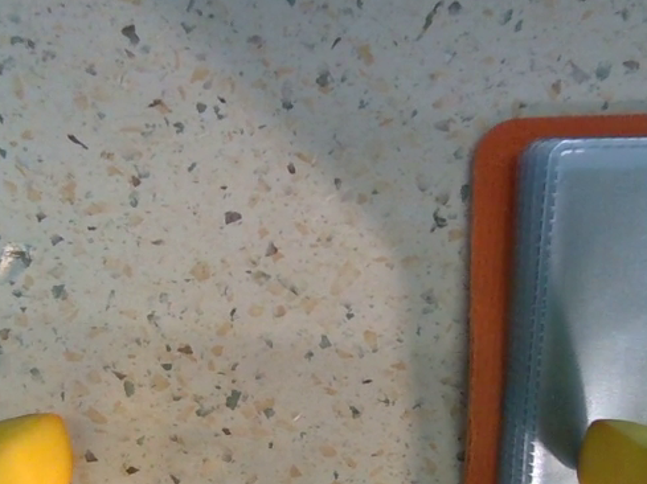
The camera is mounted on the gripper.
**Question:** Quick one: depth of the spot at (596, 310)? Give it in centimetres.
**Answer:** 9.4 centimetres

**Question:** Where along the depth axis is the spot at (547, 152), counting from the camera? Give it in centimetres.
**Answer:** 8.8 centimetres

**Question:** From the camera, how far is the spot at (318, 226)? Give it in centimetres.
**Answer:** 9.4 centimetres

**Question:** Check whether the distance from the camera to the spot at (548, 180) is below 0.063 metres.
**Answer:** no

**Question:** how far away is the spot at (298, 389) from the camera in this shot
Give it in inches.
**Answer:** 3.9 inches

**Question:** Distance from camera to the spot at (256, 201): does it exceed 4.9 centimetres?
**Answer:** yes

